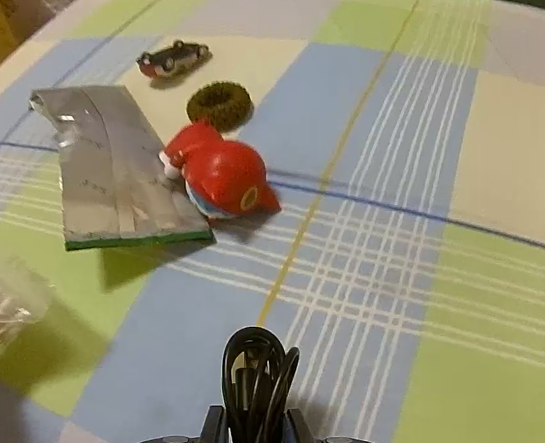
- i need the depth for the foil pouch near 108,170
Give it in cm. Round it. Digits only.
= 25
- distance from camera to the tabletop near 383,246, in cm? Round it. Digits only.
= 25
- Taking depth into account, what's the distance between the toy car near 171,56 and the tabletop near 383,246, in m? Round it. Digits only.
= 0.24
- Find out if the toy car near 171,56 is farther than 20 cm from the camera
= yep
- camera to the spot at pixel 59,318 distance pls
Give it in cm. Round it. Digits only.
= 24
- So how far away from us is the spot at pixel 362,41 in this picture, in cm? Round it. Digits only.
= 39
